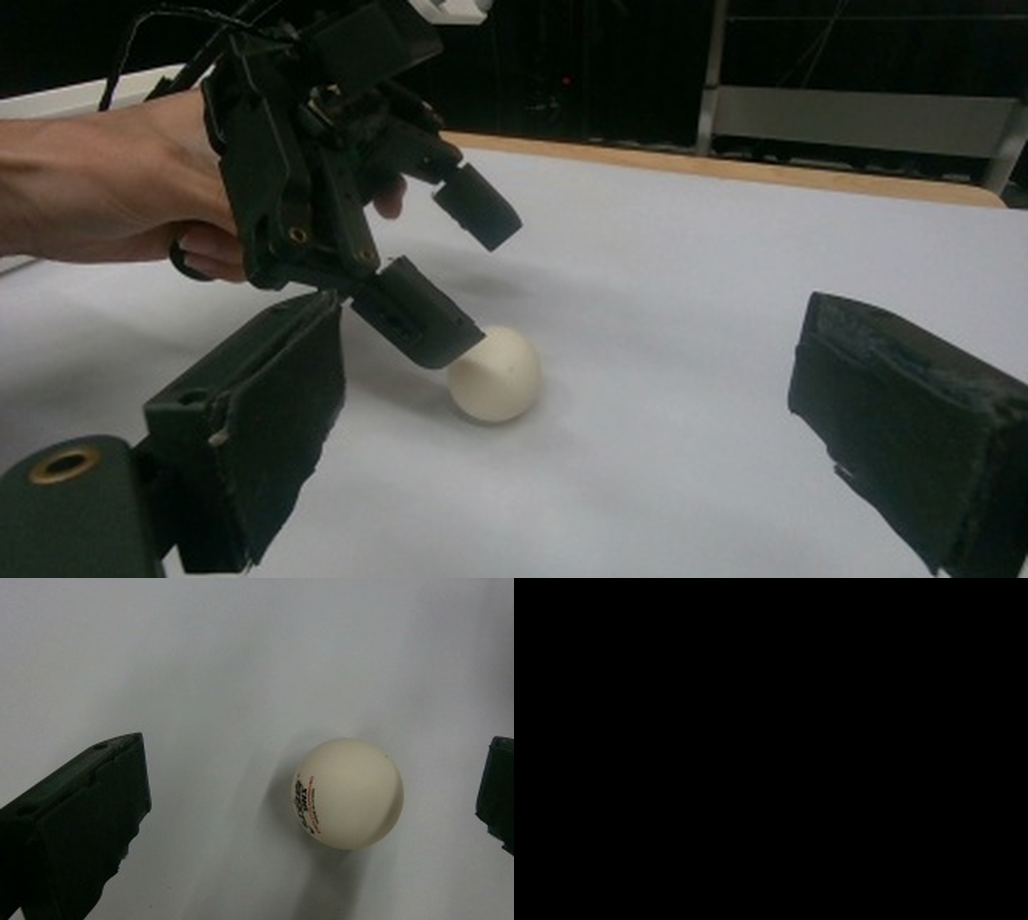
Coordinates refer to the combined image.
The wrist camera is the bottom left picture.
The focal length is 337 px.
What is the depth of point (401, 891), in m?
0.131
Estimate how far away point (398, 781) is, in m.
0.115
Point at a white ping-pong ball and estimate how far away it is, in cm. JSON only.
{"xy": [349, 790], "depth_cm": 10.6}
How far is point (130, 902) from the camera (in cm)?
12.4
